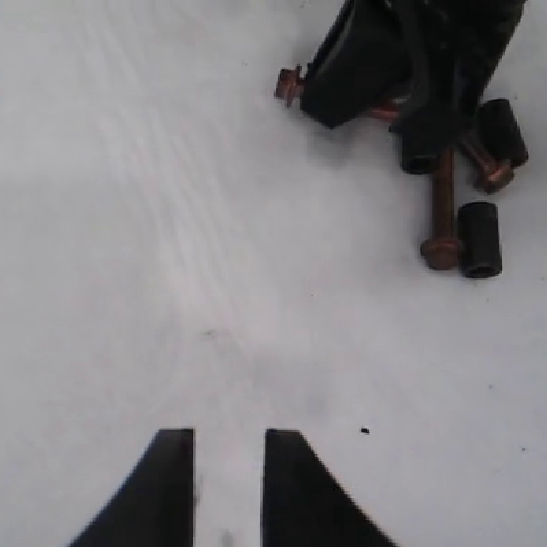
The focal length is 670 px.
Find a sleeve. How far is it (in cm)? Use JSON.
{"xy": [477, 237], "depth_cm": 32.9}
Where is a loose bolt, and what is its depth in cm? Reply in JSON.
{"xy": [444, 206], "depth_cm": 34.0}
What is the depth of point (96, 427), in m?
0.279
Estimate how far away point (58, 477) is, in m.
0.268
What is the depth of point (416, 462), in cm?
29.8
